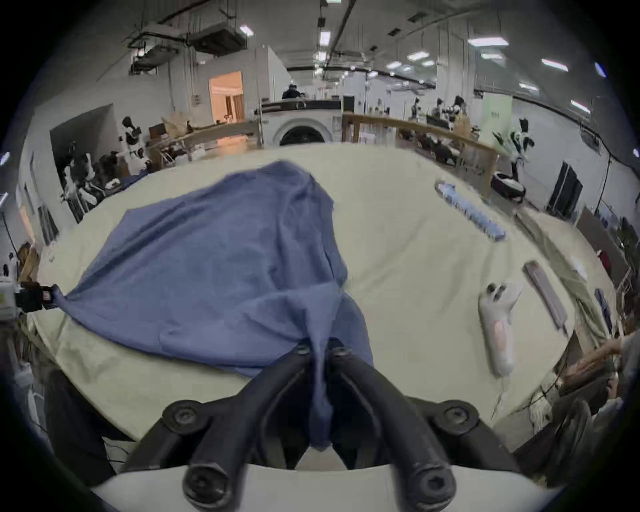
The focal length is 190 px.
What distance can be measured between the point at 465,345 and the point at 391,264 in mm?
149

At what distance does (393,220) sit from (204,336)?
342 mm

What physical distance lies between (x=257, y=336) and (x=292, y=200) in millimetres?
253

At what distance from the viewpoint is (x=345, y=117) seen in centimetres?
112.0

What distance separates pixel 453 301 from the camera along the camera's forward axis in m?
0.209

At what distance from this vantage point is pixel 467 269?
249 mm

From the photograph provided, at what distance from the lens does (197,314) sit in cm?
18.5

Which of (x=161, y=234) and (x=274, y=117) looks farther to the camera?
(x=274, y=117)

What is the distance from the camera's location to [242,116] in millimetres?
4647

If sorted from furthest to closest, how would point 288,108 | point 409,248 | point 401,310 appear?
point 288,108
point 409,248
point 401,310

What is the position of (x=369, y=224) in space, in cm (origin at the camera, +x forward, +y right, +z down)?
(32.7, 8.7, -5.7)

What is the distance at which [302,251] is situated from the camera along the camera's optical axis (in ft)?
0.802

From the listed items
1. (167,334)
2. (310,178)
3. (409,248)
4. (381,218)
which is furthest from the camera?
(310,178)

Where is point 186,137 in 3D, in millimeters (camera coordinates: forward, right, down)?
(1116, -1112, -988)

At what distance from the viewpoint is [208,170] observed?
0.643 m

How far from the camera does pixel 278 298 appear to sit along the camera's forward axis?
154mm

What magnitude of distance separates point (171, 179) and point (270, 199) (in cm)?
66.0

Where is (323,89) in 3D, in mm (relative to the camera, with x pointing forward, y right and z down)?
(5130, 110, -6078)

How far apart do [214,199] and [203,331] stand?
32.8 cm

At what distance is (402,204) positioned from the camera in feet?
1.270

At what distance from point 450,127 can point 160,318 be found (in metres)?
2.826

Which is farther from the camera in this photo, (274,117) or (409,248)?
(274,117)

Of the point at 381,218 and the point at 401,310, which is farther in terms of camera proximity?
the point at 381,218
